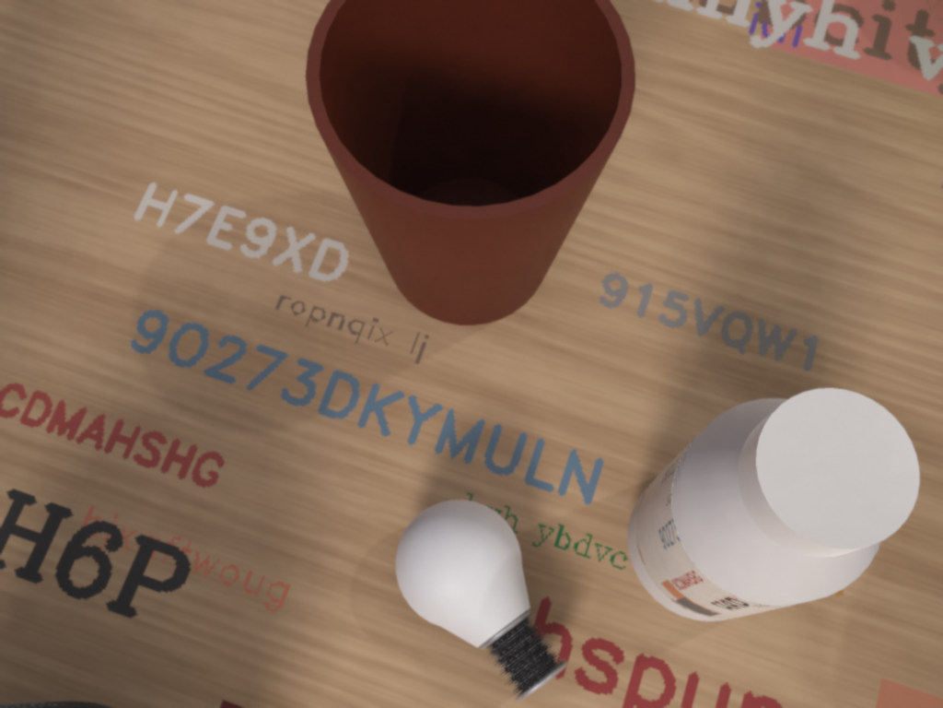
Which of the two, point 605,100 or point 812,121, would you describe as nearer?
point 605,100

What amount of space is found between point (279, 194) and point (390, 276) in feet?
0.15

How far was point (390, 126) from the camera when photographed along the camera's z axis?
277 millimetres

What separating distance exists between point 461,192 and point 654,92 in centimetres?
7.4

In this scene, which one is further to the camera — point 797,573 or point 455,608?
point 455,608

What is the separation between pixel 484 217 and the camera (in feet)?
0.69

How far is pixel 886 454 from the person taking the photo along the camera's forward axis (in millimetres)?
187

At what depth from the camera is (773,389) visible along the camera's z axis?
0.30 metres

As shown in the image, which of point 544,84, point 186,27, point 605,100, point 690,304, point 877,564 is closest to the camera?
point 605,100

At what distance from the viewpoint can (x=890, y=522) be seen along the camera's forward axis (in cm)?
18.4

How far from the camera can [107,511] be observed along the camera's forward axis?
289 millimetres

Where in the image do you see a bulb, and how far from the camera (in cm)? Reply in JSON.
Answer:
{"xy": [475, 587], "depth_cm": 25.3}

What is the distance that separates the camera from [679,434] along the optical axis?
0.976ft

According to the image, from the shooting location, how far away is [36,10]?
34.0cm

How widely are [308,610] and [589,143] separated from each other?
0.15 m

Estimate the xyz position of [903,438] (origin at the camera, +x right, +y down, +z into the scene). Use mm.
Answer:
(80, 16, 188)

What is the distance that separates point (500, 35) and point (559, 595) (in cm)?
15.1

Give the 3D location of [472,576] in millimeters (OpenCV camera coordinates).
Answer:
(0, 55, 253)
